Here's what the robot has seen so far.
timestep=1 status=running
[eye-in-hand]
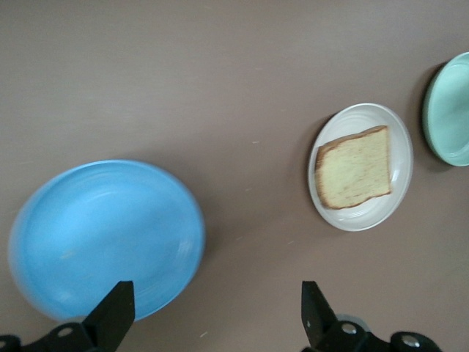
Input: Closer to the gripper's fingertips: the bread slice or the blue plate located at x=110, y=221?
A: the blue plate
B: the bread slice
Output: A: the blue plate
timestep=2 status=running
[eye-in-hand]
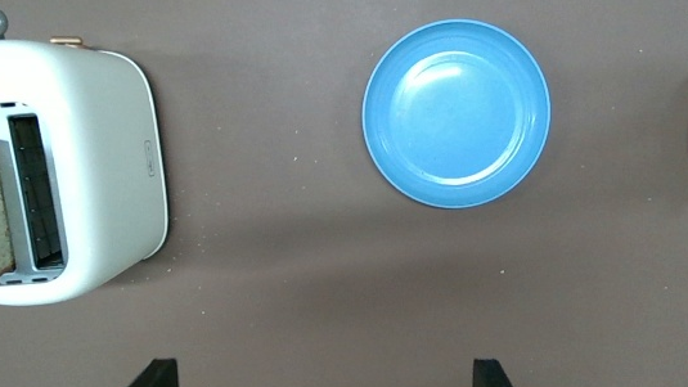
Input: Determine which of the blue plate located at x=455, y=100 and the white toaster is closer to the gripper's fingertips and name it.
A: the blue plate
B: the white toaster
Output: B: the white toaster
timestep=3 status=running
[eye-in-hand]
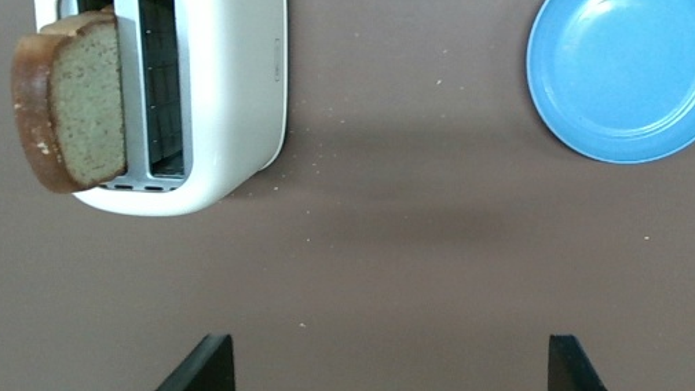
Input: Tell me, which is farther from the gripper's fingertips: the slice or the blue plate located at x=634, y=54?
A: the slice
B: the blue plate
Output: B: the blue plate
